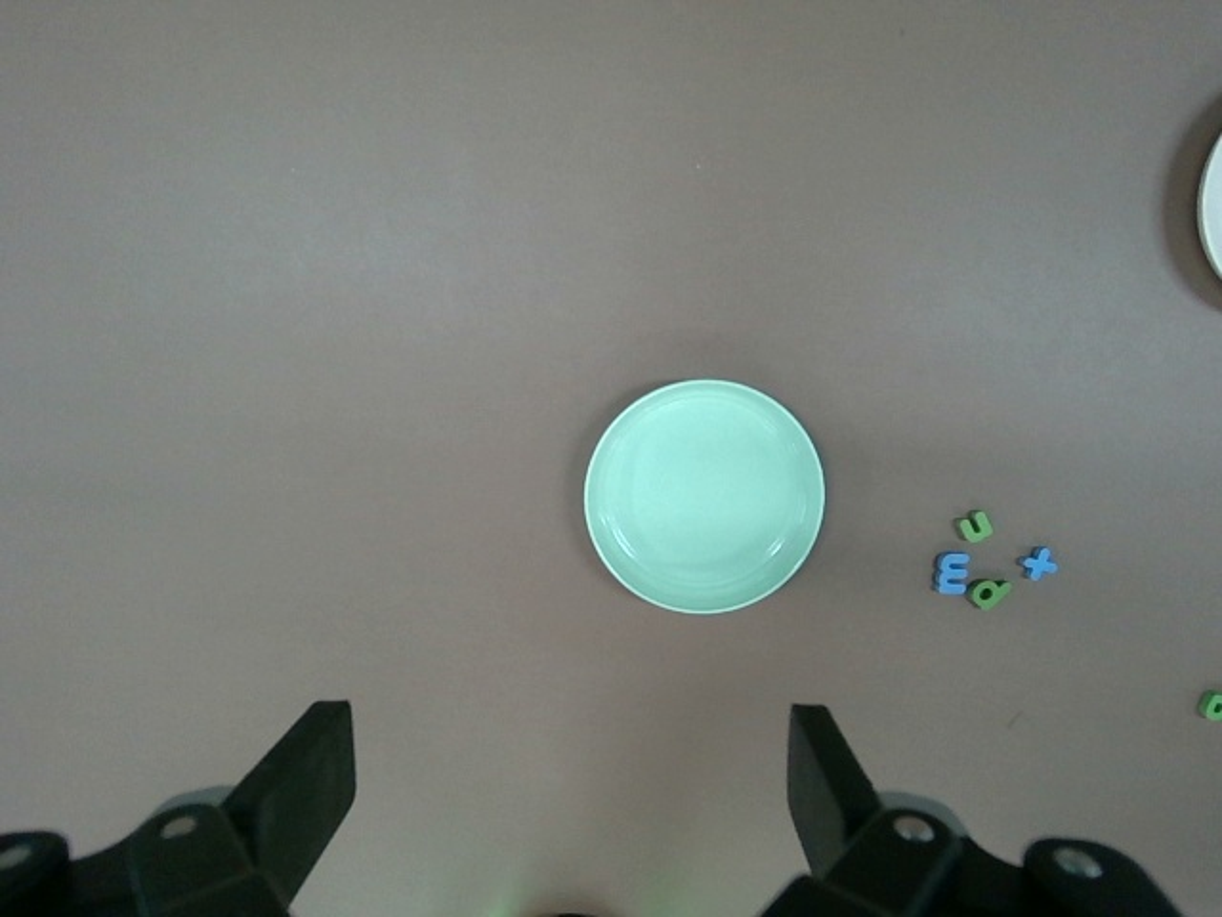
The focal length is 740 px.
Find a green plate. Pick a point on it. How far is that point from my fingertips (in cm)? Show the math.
Where the fingertips would meet: at (570, 746), depth ≈ 16.4 cm
Green plate: at (707, 495), depth ≈ 64.1 cm
Forward = object depth - fingertip depth = 64.1 - 16.4 = 47.7 cm
Right of the fingertips ≈ 8.8 cm
Down from the fingertips ≈ -3.7 cm
Straight-line distance = √(forward² + right² + down²) = √(47.7² + 8.8² + (-3.7)²) = 48.6 cm
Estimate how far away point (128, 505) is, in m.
0.651
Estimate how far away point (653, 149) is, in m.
0.597
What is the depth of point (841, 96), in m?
0.589
